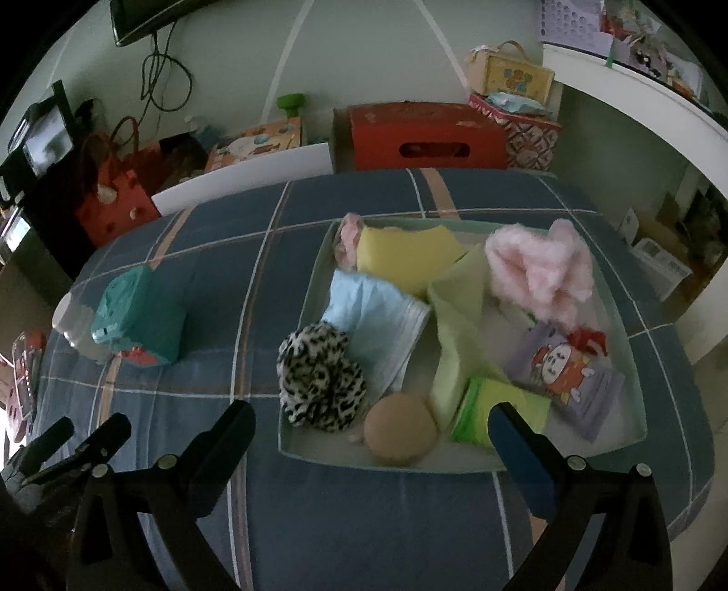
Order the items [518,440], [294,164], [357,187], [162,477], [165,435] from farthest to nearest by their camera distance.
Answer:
[294,164] → [357,187] → [165,435] → [518,440] → [162,477]

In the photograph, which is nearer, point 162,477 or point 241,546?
point 162,477

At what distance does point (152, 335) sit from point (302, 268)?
0.171 metres

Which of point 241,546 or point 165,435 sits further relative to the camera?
point 165,435

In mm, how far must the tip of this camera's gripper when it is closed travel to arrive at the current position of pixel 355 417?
74

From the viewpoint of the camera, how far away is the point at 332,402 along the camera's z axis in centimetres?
18.6

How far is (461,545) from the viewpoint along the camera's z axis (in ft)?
0.457

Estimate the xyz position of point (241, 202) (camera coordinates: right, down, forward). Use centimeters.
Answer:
(-20.7, -19.5, 39.6)

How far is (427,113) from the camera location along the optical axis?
48.9 cm

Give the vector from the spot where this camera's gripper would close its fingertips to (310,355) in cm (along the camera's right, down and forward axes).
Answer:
(-3.2, -1.8, 1.9)

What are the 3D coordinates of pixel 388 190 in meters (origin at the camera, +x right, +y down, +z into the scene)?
(0.028, -0.185, 0.367)

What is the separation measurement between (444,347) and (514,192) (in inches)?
12.68

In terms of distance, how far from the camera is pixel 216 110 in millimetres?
524

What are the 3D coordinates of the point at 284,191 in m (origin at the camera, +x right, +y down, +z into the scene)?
(-0.134, -0.207, 0.398)

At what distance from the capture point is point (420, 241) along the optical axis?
22.6 cm

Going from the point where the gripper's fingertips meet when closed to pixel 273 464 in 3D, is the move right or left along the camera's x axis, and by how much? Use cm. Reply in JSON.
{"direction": "left", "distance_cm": 7.3}

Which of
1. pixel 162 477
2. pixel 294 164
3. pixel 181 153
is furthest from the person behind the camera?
pixel 181 153

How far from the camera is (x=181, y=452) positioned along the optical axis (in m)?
0.187

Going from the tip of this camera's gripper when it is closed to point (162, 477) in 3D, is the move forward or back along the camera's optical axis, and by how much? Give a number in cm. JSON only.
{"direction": "back", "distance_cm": 7.7}

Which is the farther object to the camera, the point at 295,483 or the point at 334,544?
the point at 295,483

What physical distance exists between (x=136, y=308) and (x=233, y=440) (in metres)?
0.196

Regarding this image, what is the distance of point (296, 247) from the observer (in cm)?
31.1

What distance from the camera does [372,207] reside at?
13.50 inches

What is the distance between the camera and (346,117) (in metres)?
0.606

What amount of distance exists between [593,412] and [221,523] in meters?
0.302

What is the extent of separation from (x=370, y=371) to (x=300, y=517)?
4.80 inches

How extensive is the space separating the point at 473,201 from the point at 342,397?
1.015ft
